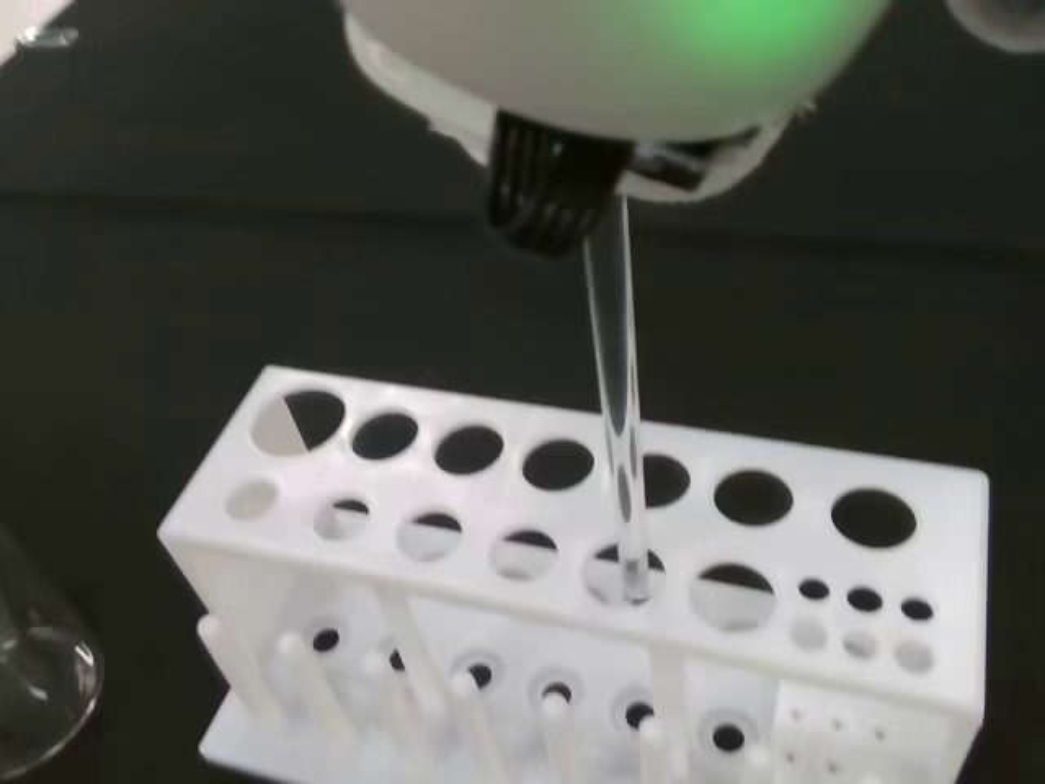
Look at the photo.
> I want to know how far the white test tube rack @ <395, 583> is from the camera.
~10.8 inches
